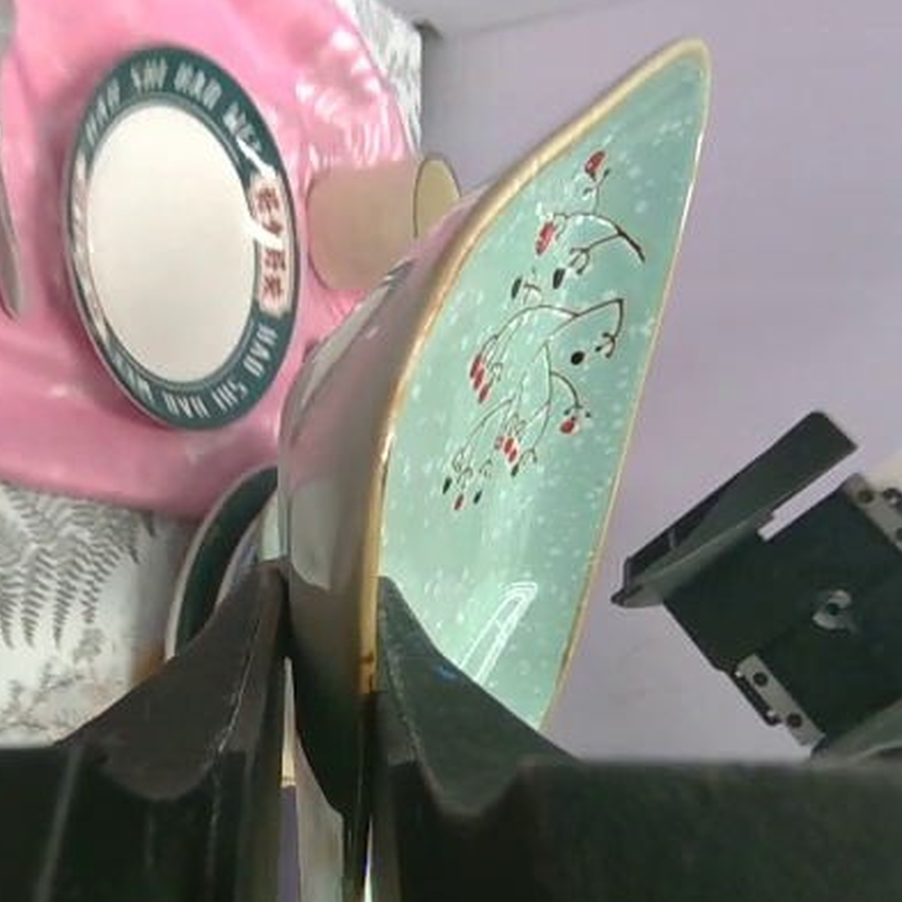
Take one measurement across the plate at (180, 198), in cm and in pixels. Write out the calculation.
True size: about 19.6 cm
Edges: (167, 46), (196, 428)
Apparent size = sqrt((196 - 167)^2 + (428 - 46)^2) = 383 px
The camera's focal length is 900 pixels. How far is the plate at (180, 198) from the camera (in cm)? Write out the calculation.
Distance = focal length * true size / apparent size = 900 * 19.6 / 383 = 46.1 cm
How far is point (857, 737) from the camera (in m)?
0.300
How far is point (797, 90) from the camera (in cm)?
69.2
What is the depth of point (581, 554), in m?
0.243
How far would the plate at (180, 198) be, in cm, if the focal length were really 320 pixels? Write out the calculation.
Distance = focal length * true size / apparent size = 320 * 19.6 / 383 = 16.4 cm
